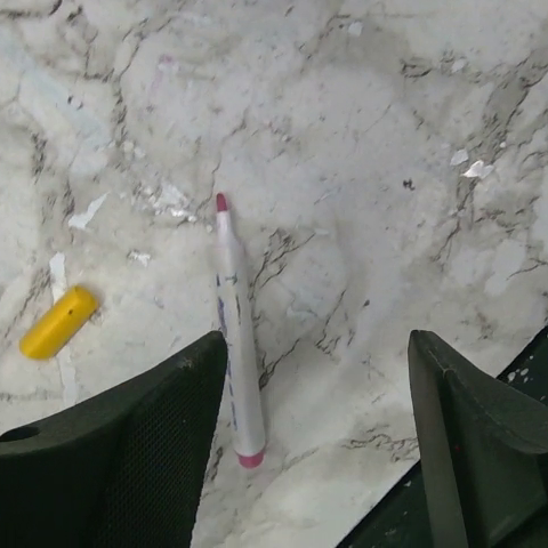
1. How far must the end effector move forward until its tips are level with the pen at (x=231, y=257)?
Approx. 0.049 m
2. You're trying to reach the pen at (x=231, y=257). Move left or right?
Left
